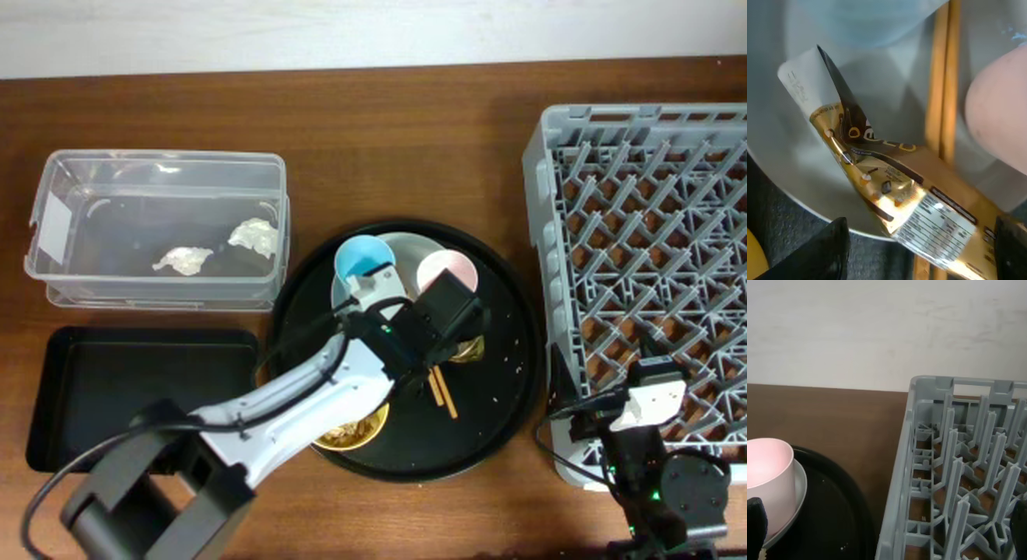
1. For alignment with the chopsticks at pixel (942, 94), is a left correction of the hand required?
no
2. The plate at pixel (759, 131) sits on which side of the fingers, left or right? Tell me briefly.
Left, as far as I can tell.
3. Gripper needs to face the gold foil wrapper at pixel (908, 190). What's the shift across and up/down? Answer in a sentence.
Jog 0.5 centimetres to the left and 0.9 centimetres up.
